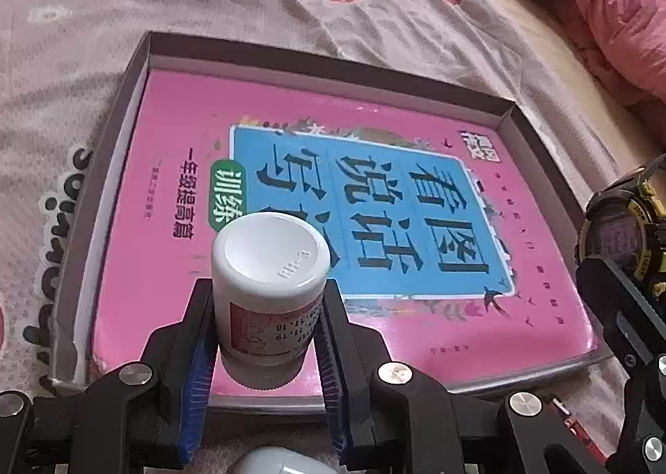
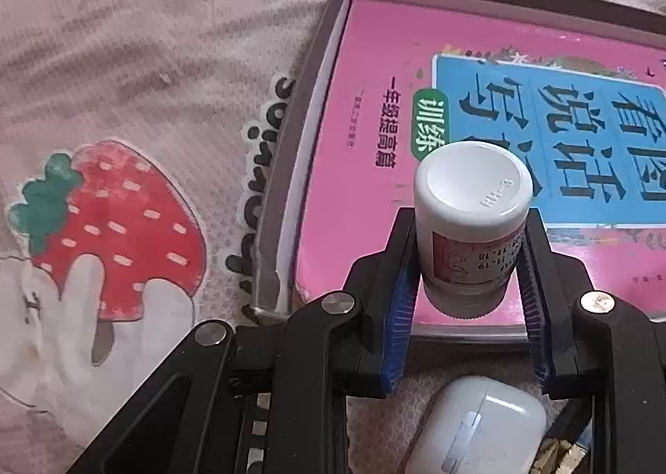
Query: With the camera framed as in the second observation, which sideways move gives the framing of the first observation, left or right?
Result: right
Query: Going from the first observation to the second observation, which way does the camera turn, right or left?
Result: left
